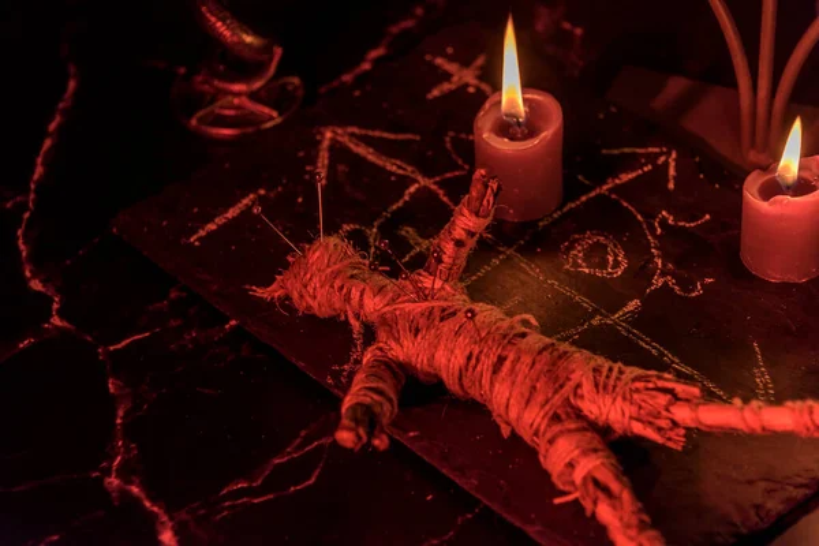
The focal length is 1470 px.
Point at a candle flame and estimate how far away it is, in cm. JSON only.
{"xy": [511, 78], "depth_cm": 62.5}
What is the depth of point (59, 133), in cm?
74.6
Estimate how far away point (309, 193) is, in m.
0.670
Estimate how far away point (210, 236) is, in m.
0.655
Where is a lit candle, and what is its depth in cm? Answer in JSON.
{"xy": [520, 144], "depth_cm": 62.1}
